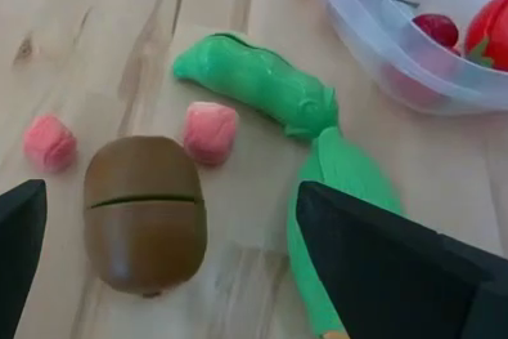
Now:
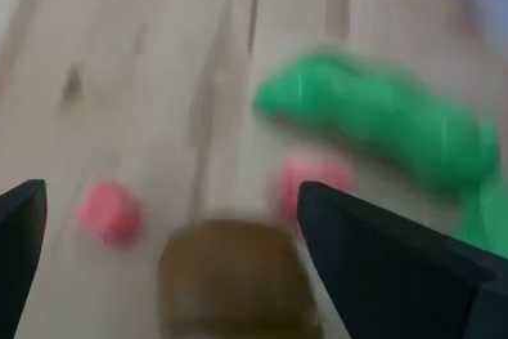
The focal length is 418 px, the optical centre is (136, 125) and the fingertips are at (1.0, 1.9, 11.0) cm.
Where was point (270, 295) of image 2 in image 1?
[175, 185]
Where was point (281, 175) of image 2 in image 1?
[186, 119]
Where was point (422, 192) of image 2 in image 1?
[288, 141]
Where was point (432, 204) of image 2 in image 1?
[293, 148]
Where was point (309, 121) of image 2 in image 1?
[211, 83]
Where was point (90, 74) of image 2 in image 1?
[42, 40]
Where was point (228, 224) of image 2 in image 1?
[143, 138]
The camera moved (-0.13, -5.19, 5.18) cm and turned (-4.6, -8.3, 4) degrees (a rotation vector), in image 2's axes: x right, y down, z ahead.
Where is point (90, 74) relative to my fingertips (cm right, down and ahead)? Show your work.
In image 1: (42, 40)
Lens distortion: small
Corrected for the turn = (42, 40) rotated by (4.6, 8.3, -4) degrees = (96, 11)
Shift in y = 11 - 74 = -63 px
Pixels from centre = 11 - 125 = -114 px
Depth = (focal length * move down - pixels from centre * move ahead) / shift = (418 * (-5.19) - (-114) * 5.18) / (-63) = (-2169.42 - (-590.52)) / (-63) = -1578.9 / (-63) = 25.1 cm
Right of the camera = (x - centre x) * depth / focal length = (90 - 136) * 25.1 / 418 = -2.8 cm
Down from the camera = (y - centre y) * depth / focal length = (74 - 125) * 25.1 / 418 = -3.1 cm
From the fingertips = (right, down, depth) - fingertips = (-2.8, -3.1, 25.1) - (1.0, 1.9, 11.0) = (-3.8, -5.0, 14.1) cm
Would the fingertips close on that exact spot? no
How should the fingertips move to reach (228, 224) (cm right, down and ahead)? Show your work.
In image 1: (143, 138)
Lens distortion: small
Corrected for the turn = (143, 138) rotated by (4.6, 8.3, -4) degrees = (204, 102)
Shift in y = 102 - 224 = -122 px
Pixels from centre = 102 - 125 = -23 px
Depth = (focal length * move down - pixels from centre * move ahead) / shift = (418 * (-5.19) - (-23) * 5.18) / (-122) = (-2169.42 - (-119.14)) / (-122) = -2050.28 / (-122) = 16.8 cm
Right of the camera = (x - centre x) * depth / focal length = (228 - 136) * 16.8 / 418 = 3.7 cm
Down from the camera = (y - centre y) * depth / focal length = (224 - 125) * 16.8 / 418 = 4.0 cm
From the fingertips = (right, down, depth) - fingertips = (3.7, 4.0, 16.8) - (1.0, 1.9, 11.0) = (2.7, 2.1, 5.8) cm
Would the fingertips close on that exact spot? no
